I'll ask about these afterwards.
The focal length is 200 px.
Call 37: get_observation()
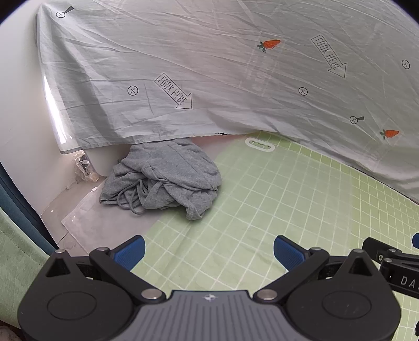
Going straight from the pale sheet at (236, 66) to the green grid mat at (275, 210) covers 435 mm.
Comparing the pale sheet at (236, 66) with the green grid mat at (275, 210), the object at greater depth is the pale sheet.
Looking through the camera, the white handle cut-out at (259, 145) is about 605 mm away.
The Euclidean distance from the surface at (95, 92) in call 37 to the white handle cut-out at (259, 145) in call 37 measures 503 mm.
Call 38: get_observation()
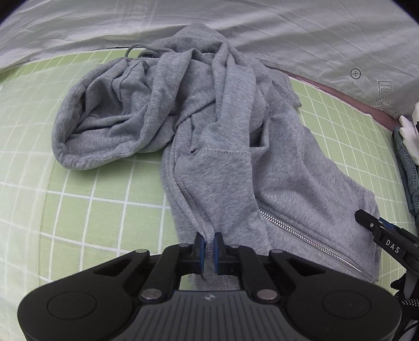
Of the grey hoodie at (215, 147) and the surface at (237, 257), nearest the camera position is the surface at (237, 257).
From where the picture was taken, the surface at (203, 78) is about 187 mm away.
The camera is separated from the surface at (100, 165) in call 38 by 172 mm.
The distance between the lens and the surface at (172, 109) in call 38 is 193 mm.
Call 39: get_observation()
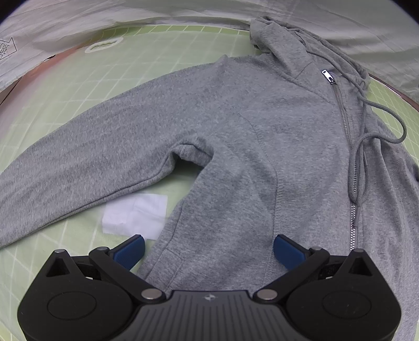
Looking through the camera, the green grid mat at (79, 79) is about 248 mm away.
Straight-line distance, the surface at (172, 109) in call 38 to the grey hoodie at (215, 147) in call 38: 83 mm.
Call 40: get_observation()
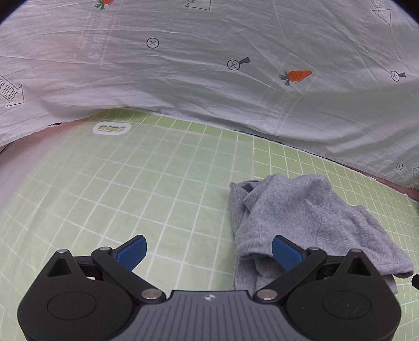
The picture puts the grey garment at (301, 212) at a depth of 232 mm.
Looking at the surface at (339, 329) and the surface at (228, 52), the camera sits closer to the surface at (339, 329).
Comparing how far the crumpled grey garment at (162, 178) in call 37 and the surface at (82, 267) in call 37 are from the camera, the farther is the crumpled grey garment at (162, 178) in call 37.
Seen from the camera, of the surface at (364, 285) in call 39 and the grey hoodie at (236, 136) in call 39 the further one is the grey hoodie at (236, 136) in call 39.
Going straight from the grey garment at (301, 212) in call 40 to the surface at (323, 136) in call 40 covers 300 mm.
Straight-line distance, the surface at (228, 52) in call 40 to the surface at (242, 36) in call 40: 50 mm.
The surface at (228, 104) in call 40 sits 429 mm from the camera.
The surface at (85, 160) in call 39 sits 175 mm from the camera.
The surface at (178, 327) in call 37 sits 45 mm from the camera.
